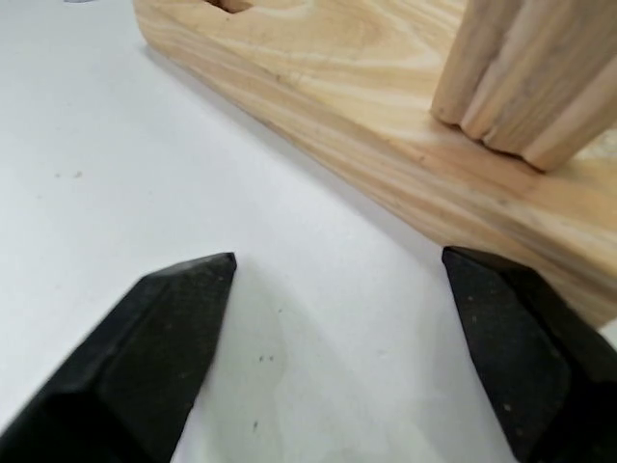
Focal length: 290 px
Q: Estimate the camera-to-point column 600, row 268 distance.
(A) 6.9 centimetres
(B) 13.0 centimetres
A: (A) 6.9 centimetres
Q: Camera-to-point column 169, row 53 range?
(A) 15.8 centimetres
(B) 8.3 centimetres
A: (A) 15.8 centimetres
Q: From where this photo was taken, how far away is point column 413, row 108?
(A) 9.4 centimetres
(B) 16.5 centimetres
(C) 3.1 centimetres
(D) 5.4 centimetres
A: (A) 9.4 centimetres
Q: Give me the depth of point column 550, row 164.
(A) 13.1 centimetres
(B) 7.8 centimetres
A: (B) 7.8 centimetres
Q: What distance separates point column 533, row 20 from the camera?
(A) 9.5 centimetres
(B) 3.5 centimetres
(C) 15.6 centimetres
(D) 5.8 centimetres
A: (D) 5.8 centimetres
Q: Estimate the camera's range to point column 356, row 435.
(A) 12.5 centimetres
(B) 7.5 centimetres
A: (B) 7.5 centimetres
